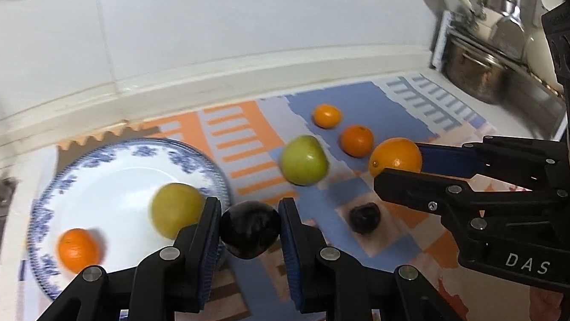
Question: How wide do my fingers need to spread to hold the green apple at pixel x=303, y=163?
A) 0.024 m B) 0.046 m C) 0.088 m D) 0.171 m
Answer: B) 0.046 m

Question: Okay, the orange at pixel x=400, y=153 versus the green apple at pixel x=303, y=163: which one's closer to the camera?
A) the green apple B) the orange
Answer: B) the orange

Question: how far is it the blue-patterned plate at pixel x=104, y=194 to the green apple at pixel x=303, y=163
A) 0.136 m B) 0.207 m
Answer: B) 0.207 m

